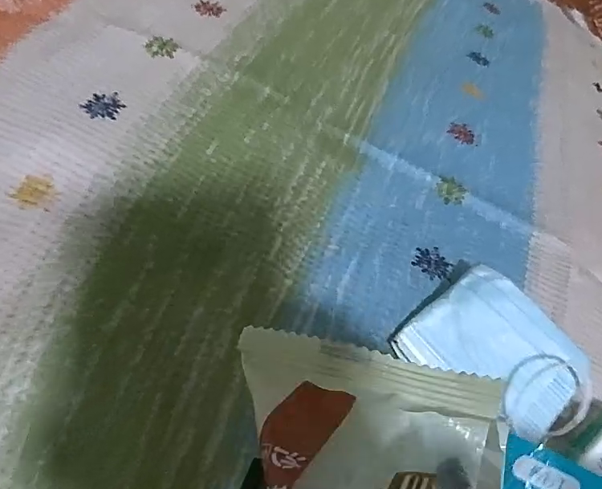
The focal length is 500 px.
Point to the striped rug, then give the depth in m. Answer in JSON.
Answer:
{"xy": [26, 161], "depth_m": 0.210}

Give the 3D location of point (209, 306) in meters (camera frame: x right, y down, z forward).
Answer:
(-0.038, 0.025, 0.202)

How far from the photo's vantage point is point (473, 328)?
0.214 metres

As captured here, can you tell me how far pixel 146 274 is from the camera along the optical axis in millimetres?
201

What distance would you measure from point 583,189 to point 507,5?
0.871ft

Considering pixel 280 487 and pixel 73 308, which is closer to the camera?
pixel 280 487

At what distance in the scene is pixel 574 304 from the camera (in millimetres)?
270

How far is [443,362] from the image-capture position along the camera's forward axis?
0.206 m

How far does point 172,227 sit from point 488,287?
0.491 ft

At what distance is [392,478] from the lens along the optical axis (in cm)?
8.7

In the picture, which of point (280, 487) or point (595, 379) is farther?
point (595, 379)

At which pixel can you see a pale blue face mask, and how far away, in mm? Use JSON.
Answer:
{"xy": [488, 322], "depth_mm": 215}

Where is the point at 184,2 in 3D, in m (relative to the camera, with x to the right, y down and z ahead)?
(-0.081, -0.167, 0.301)

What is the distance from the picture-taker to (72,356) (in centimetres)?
17.4

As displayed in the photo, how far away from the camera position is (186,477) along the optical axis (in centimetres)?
16.4

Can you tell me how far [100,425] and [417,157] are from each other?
0.223 m

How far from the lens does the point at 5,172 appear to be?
0.204 metres

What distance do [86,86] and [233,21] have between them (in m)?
0.111

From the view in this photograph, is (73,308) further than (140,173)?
No
